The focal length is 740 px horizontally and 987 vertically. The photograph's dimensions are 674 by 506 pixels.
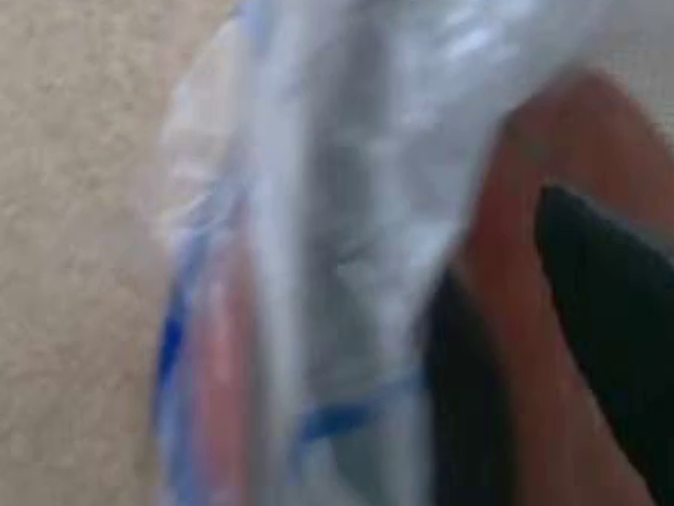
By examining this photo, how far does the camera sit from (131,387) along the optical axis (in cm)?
34.4

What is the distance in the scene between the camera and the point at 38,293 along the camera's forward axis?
33.8 centimetres

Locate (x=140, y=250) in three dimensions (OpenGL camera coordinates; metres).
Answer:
(-0.098, 0.001, -0.359)

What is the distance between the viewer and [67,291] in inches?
13.49

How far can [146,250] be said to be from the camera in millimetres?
360

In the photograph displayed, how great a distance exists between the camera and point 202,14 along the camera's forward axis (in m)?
0.39

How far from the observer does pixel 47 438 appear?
325 mm

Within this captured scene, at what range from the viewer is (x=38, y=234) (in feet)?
1.13

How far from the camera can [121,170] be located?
36.3cm

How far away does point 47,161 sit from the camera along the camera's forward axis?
1.155 feet

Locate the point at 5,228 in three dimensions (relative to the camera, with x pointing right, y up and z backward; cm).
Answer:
(-16.2, 0.9, -33.9)
